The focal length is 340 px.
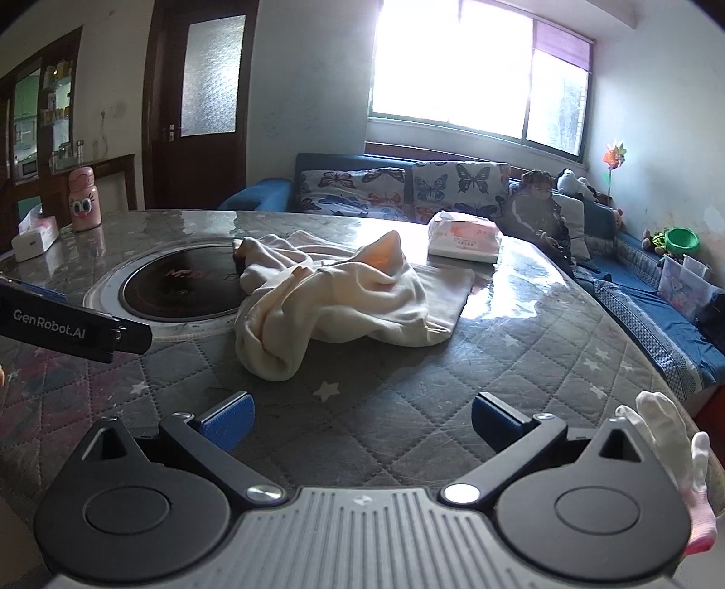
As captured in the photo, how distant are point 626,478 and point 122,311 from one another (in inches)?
17.35

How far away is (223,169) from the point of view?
85.84 inches

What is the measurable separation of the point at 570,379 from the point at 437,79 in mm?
2908

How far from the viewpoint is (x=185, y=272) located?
425 mm

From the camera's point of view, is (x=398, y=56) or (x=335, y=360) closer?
(x=335, y=360)

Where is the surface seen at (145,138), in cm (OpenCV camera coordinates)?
(-161.2, -130.2, 186.4)

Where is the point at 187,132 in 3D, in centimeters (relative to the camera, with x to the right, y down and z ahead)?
(-140.1, -145.1, 213.9)

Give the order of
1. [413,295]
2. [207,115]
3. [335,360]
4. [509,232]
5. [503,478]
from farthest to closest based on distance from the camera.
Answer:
[207,115]
[509,232]
[413,295]
[335,360]
[503,478]

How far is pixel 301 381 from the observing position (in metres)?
0.261

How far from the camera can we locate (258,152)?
1.973m

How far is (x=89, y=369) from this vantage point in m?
0.232

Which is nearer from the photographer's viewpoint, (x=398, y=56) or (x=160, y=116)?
(x=160, y=116)

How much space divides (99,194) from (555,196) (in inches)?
127.88

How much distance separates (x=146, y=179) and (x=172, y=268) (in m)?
2.309

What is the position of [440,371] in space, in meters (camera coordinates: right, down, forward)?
(0.068, 0.050, 0.287)

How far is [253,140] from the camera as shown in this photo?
1937mm

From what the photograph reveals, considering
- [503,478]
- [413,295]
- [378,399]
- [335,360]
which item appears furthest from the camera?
[413,295]

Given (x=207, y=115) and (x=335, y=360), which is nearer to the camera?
(x=335, y=360)

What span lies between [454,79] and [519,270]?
2.658m

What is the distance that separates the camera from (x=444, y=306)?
0.383 m

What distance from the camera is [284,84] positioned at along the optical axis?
1.759 metres

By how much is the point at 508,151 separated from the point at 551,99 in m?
0.797

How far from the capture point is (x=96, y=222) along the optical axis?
611 mm
